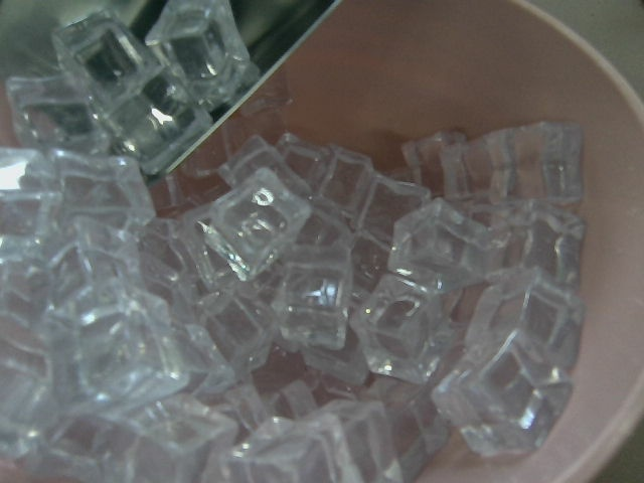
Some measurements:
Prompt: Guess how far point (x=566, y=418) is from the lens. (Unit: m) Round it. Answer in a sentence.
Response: By my estimate, point (x=566, y=418) is 0.11 m from the camera.

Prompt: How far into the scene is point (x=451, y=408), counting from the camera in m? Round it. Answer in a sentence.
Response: The picture puts point (x=451, y=408) at a depth of 0.13 m.

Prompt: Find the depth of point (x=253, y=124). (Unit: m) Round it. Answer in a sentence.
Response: The distance from the camera to point (x=253, y=124) is 0.21 m.

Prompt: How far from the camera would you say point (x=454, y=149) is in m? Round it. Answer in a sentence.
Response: From the lens, point (x=454, y=149) is about 0.19 m away.

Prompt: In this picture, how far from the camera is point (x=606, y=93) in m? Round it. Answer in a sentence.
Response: Along the camera's viewing axis, point (x=606, y=93) is 0.15 m out.

